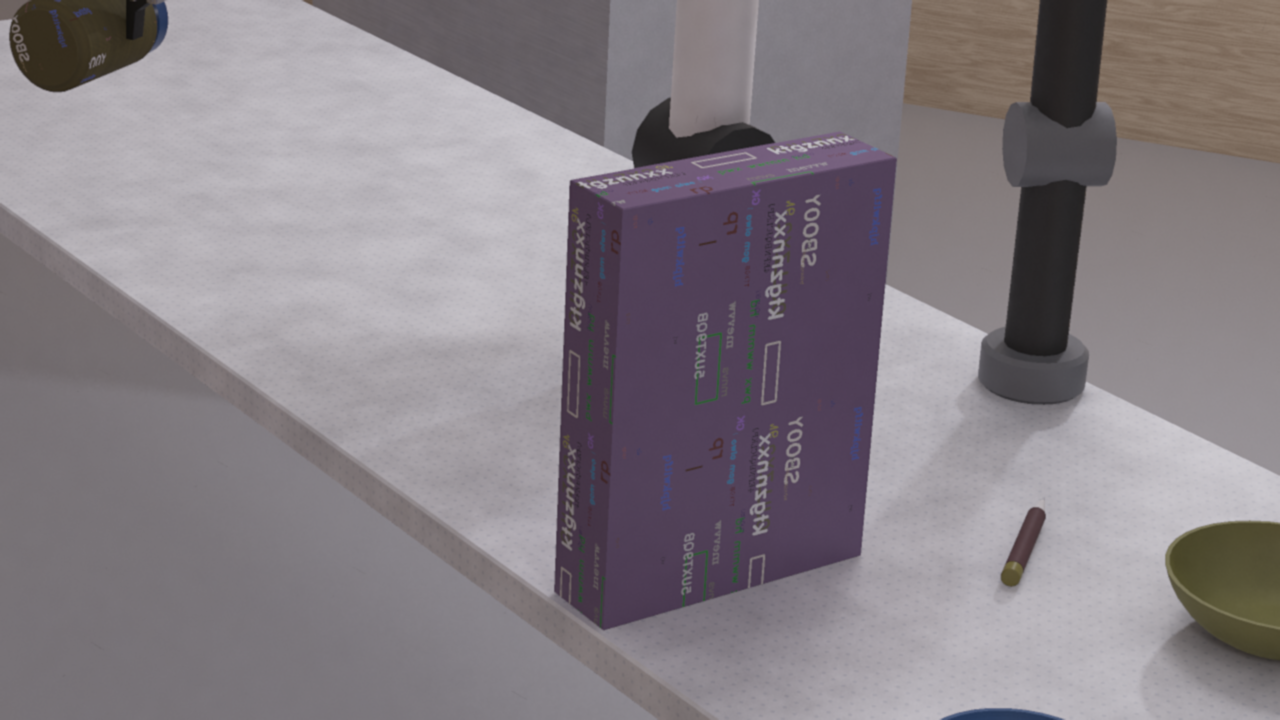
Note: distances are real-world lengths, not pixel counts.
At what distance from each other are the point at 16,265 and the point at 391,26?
0.729 metres

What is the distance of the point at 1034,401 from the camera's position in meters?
1.994

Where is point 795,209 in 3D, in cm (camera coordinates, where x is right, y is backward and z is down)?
(9.7, -160.7, -9.4)

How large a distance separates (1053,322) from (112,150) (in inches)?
37.32

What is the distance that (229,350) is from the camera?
79.63 inches

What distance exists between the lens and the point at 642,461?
161.0 cm

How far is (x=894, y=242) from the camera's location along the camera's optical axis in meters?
4.116

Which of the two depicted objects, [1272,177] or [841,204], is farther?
[1272,177]

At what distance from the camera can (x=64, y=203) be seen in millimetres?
2305

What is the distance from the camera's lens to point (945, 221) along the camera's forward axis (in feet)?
13.833

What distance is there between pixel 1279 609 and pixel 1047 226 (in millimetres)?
383

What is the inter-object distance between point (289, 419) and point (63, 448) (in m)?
1.449

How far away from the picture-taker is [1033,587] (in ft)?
5.656

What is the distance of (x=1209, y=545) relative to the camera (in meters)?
1.721

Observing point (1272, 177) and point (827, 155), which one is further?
point (1272, 177)

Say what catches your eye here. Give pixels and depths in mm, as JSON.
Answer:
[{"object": "marker", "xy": [1024, 545], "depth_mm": 1751}]

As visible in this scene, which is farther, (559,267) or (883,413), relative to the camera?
(559,267)

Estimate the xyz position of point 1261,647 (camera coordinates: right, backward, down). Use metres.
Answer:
(0.388, -1.616, 0.180)
